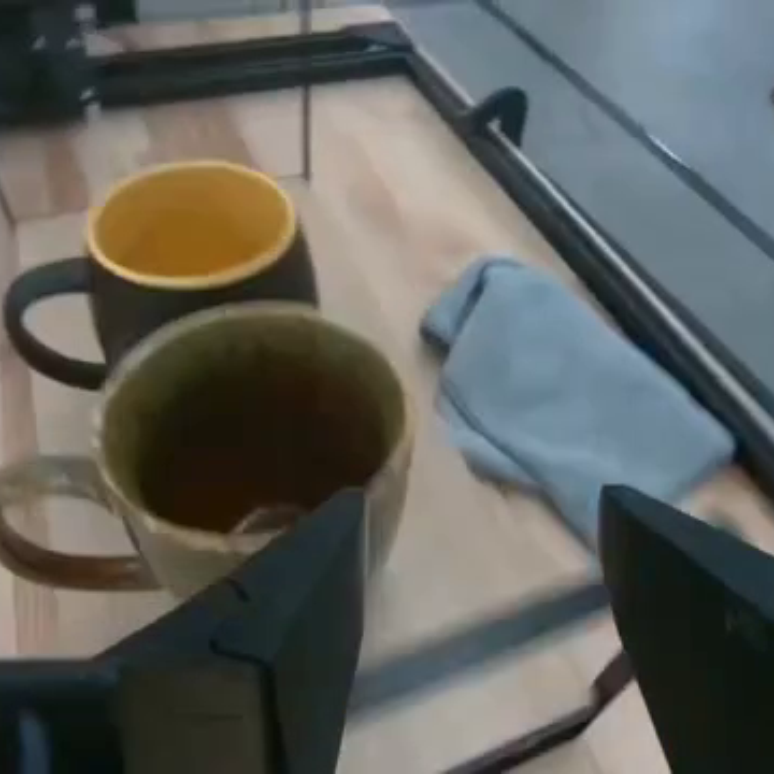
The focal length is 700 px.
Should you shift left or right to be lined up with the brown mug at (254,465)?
left

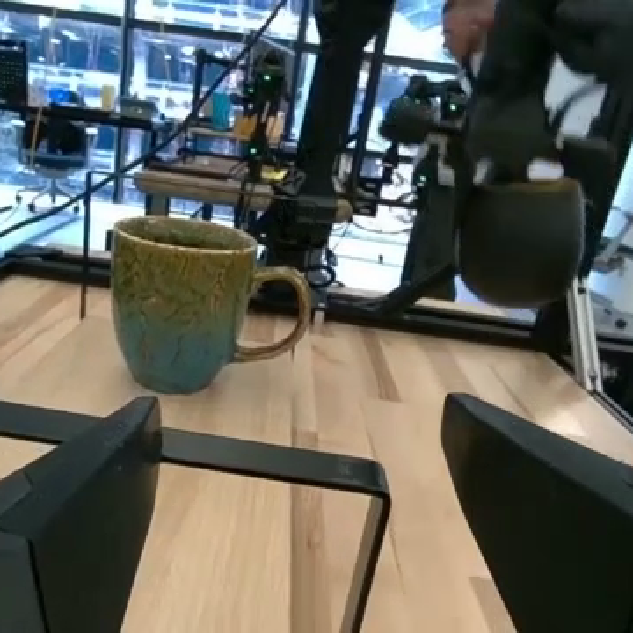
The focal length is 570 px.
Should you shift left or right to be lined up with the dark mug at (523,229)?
right

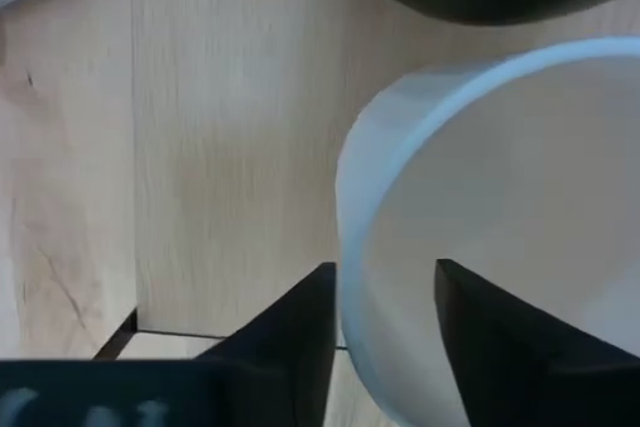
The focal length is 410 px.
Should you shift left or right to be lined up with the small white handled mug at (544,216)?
right

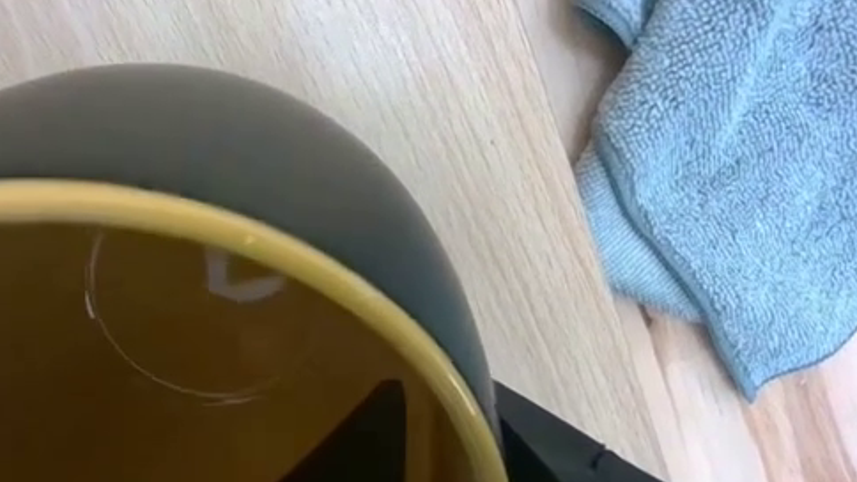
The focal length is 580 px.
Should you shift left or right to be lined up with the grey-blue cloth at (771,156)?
right

